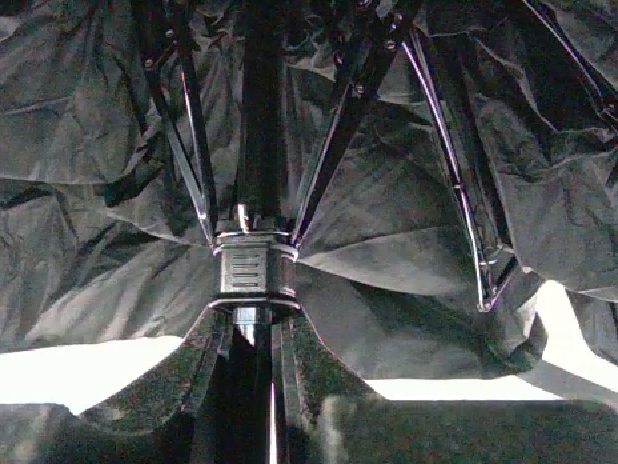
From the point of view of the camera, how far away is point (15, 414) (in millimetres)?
33

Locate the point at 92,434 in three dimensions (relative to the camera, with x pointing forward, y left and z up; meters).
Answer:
(0.039, 0.017, -0.016)

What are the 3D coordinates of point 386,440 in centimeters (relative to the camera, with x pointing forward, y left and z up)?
(3.2, -0.5, -1.3)

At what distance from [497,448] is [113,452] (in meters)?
0.030

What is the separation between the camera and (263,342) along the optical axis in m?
0.123

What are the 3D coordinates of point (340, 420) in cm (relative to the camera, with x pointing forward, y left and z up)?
(3.4, -0.2, -1.2)

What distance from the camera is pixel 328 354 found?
10.3cm

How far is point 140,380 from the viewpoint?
88 millimetres

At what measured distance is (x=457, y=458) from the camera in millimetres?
32

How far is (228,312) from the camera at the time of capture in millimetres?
128

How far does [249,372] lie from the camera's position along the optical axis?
12.0 centimetres

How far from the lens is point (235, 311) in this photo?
4.94 inches

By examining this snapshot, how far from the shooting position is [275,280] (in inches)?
5.03
